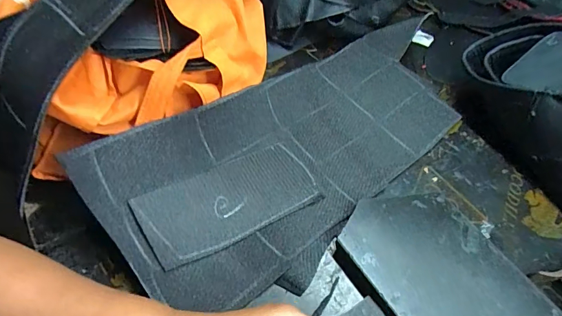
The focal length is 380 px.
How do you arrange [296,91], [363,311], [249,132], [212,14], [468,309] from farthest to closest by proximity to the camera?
[296,91], [249,132], [212,14], [468,309], [363,311]

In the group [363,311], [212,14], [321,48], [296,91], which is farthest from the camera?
[321,48]

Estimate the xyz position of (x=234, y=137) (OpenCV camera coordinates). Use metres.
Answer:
(-0.051, -0.023, 0.422)

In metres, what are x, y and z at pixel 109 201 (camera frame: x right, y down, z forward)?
(-0.155, 0.040, 0.347)

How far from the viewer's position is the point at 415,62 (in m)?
0.552

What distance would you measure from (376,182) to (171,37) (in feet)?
0.885

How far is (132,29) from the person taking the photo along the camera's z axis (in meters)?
0.371

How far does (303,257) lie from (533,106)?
0.981 feet

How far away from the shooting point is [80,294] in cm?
26.7

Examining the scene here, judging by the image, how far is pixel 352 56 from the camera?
0.538 meters

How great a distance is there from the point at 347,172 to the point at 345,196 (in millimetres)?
33

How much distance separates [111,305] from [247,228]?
150 millimetres

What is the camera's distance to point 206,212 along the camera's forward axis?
0.381 m

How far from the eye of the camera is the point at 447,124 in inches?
18.90

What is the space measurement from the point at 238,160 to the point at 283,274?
13.4cm

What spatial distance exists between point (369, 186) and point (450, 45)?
12.16 inches

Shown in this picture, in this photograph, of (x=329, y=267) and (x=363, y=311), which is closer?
(x=363, y=311)

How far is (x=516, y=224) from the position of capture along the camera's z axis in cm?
40.6

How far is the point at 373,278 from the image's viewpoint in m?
0.349

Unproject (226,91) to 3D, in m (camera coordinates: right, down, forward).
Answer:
(-0.058, -0.071, 0.401)

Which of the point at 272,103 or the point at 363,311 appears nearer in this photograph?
the point at 363,311

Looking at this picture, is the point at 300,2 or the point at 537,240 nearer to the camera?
the point at 537,240

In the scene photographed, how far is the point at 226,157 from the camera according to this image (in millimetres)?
416
